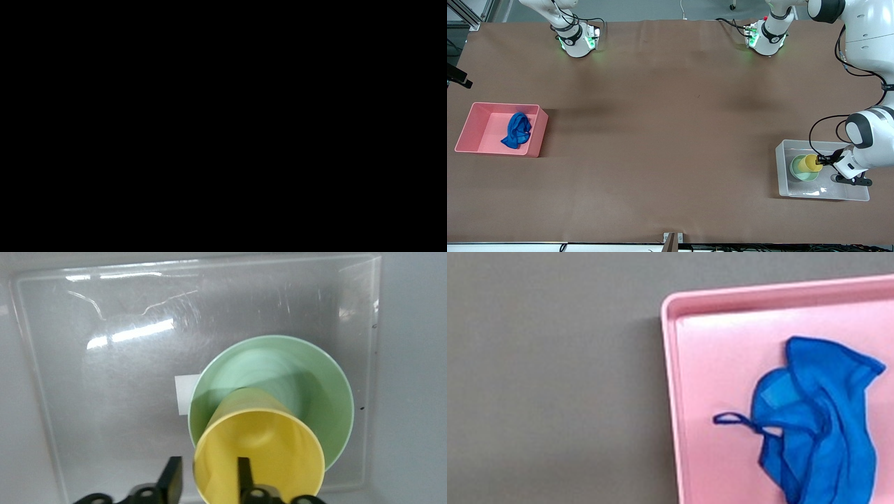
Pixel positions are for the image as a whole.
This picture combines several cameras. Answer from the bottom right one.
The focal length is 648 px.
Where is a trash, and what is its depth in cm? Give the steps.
Position in the image: (819, 432)
Edge pixels: (773, 479), (884, 365)
Span in pixels = √((884 − 773)² + (479 − 365)²) = 159 px
True span ≈ 14.6 cm
Depth = focal length × true span ÷ span in pixels = 648 × 14.6 ÷ 159 = 59.5 cm
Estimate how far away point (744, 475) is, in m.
0.632
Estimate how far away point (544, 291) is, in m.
0.604
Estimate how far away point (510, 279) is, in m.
0.602
